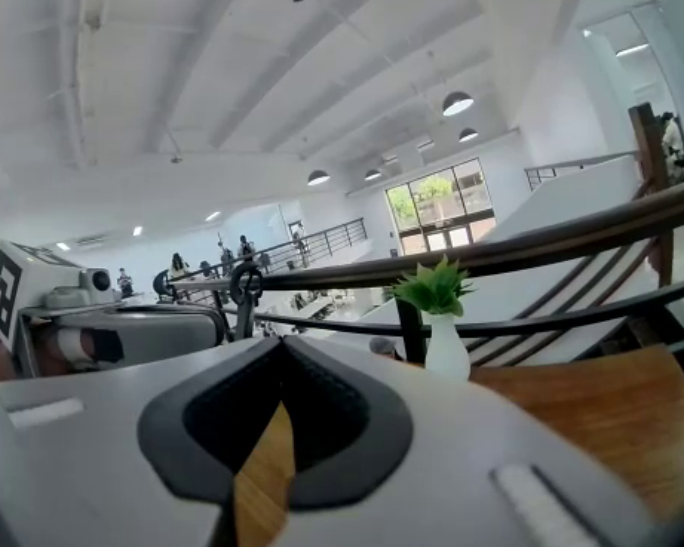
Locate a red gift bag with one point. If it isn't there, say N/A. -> N/A
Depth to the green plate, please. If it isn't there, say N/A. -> N/A
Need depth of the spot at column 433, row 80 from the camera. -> approx. 3.79 m
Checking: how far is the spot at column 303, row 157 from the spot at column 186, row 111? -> approx. 3.46 m
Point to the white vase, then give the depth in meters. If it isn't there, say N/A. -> column 447, row 353, 0.52 m
